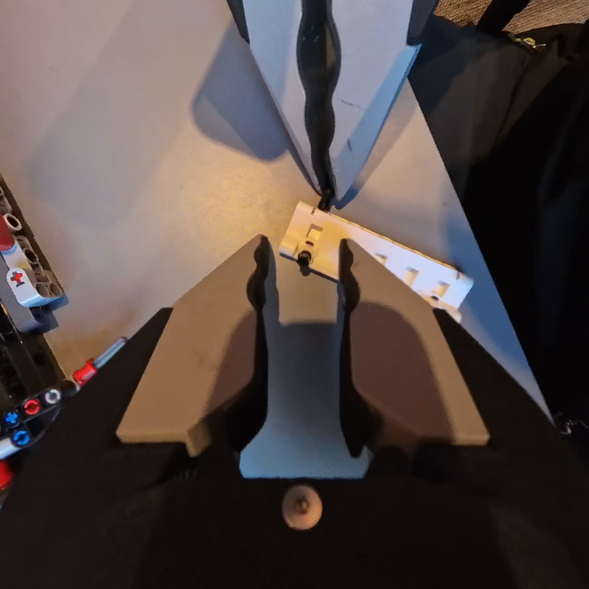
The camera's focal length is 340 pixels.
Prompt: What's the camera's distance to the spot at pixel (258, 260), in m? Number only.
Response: 0.118

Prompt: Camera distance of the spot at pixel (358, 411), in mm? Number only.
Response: 73

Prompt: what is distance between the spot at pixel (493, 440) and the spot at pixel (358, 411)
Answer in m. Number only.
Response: 0.025

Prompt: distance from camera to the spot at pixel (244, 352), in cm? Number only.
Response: 8.1

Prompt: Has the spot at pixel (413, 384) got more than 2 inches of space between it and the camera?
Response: Yes

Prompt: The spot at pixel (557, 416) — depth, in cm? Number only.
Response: 20.3

